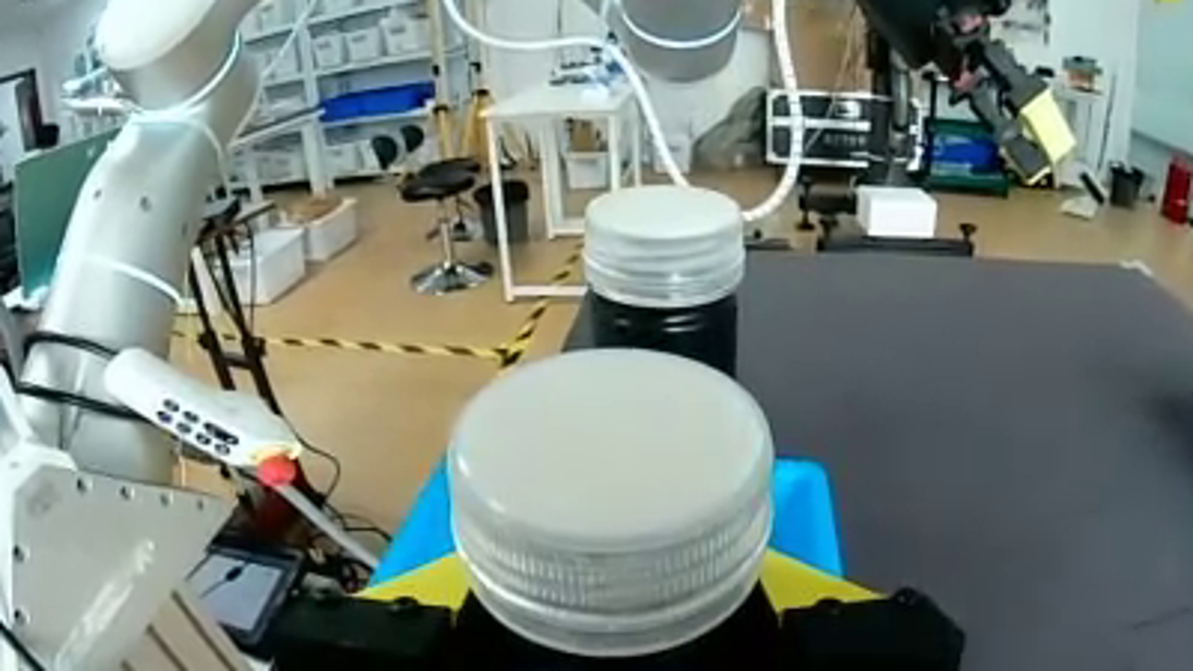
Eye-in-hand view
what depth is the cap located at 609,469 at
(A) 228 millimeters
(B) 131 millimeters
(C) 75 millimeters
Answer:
(C) 75 millimeters
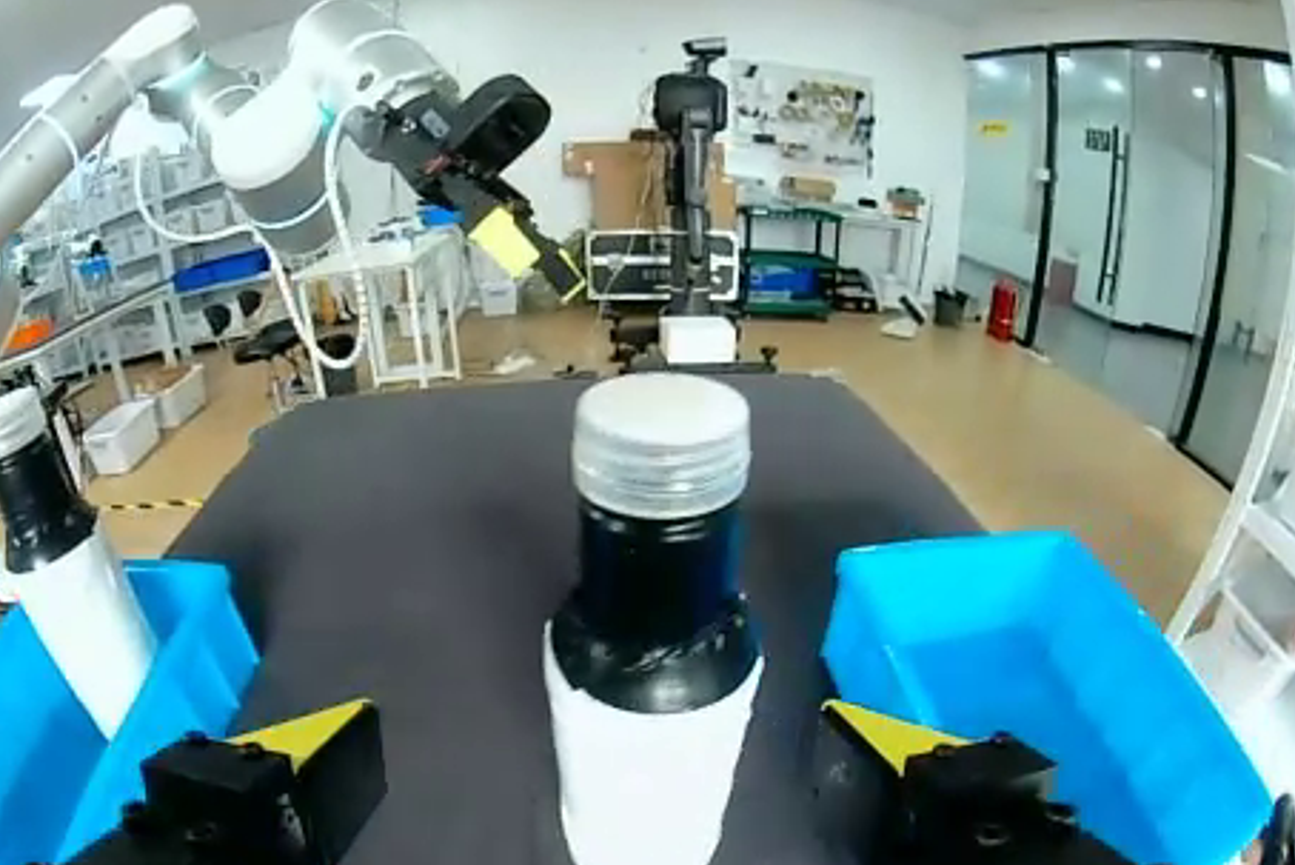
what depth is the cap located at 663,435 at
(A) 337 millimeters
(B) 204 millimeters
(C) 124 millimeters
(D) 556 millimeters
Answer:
(C) 124 millimeters
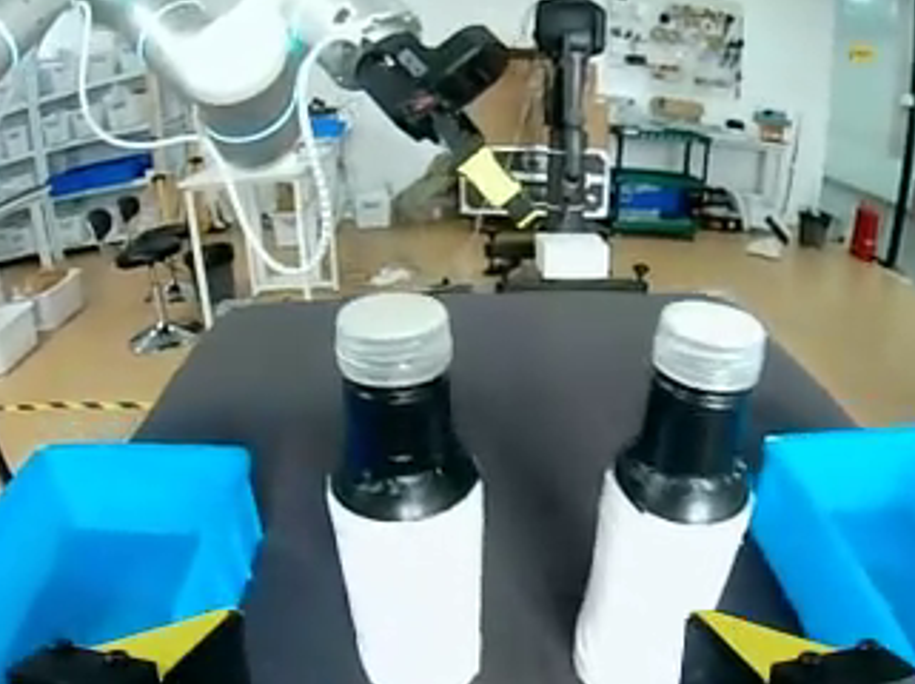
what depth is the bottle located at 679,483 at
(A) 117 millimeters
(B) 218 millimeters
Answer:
(B) 218 millimeters
